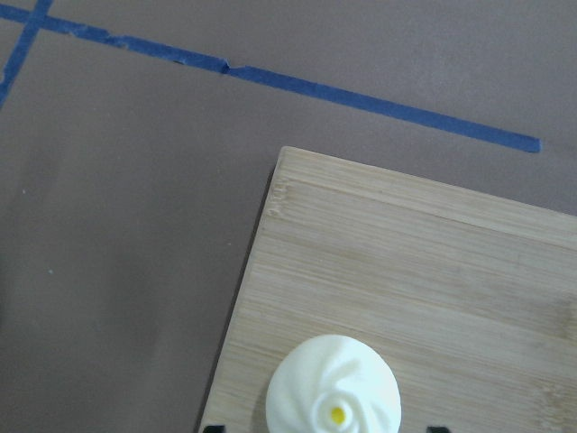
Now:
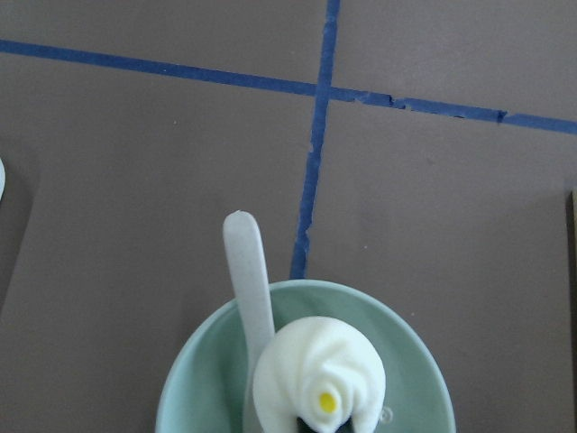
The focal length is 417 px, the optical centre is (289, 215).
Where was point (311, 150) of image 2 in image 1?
[1, 80]
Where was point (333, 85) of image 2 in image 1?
[49, 14]
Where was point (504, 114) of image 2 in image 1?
[230, 64]
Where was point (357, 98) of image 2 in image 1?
[71, 31]
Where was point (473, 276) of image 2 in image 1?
[139, 238]
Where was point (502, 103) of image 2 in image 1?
[230, 52]
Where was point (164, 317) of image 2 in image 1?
out of view
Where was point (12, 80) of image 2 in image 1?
out of view
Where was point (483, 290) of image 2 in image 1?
[145, 255]
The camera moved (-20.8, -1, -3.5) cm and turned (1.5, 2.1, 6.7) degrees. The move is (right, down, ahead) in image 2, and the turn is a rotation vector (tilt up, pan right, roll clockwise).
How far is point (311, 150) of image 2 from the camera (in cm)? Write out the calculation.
Same point in image 1: (1, 80)
Lens distortion: small
With the camera's turn undone = (1, 80) rotated by (-1.5, -2.1, -6.7) degrees = (-34, 124)
Disparity in x = -34 − 311 = -345 px
Pixels from centre = -34 − 289 = -323 px
Depth = (focal length × move right − pixels from centre × move ahead) / disparity = (417 × (-20.8) − (-323) × (-3.5)) / (-345) = (-8673.6 − 1130.5) / (-345) = -9804.1 / (-345) = 28.4 cm
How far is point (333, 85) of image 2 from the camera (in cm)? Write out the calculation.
Same point in image 1: (49, 14)
Lens distortion: small
With the camera's turn undone = (49, 14) rotated by (-1.5, -2.1, -6.7) degrees = (9, 53)
Disparity in x = 9 − 333 = -324 px
Pixels from centre = 9 − 289 = -280 px
Depth = (focal length × move right − pixels from centre × move ahead) / disparity = (417 × (-20.8) − (-280) × (-3.5)) / (-324) = (-8673.6 − 980) / (-324) = -9653.6 / (-324) = 29.8 cm
